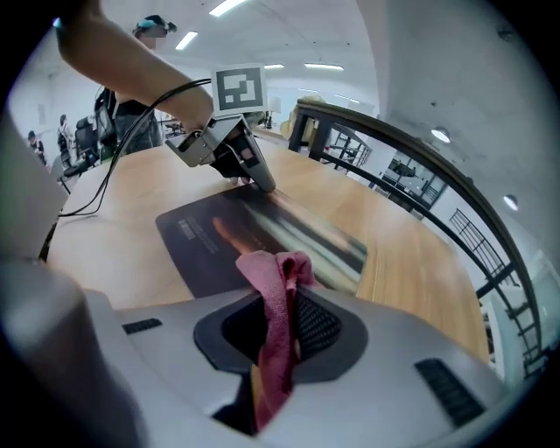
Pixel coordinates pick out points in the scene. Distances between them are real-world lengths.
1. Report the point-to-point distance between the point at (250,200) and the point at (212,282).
5.4 inches
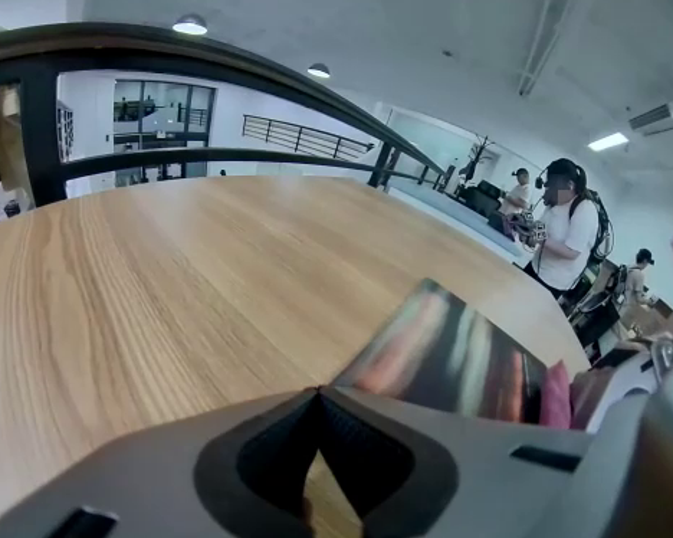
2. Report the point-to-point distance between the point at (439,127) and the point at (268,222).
220.7 inches
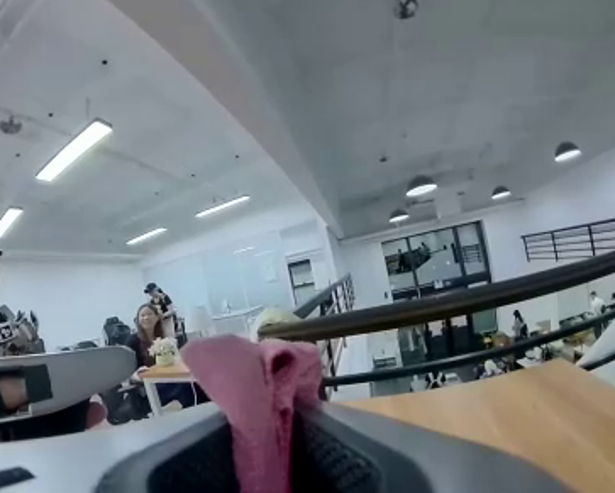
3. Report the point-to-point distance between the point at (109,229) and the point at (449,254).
329.9 inches
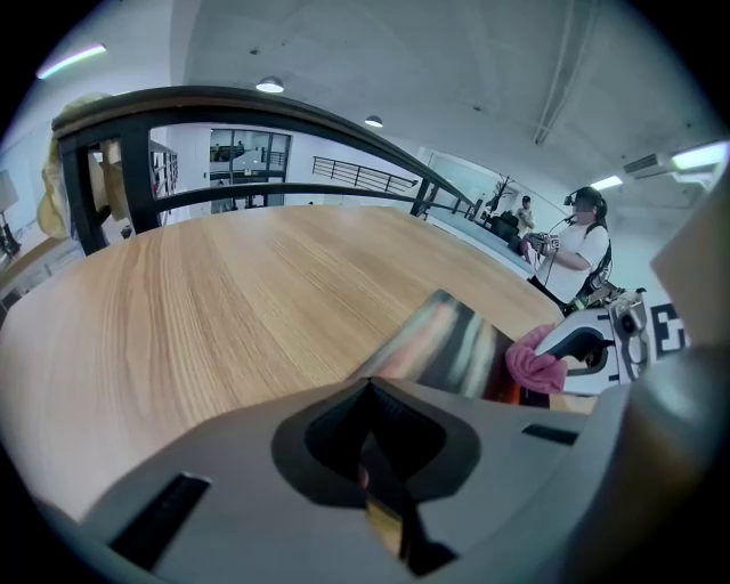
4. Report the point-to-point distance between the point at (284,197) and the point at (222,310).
279.6 inches
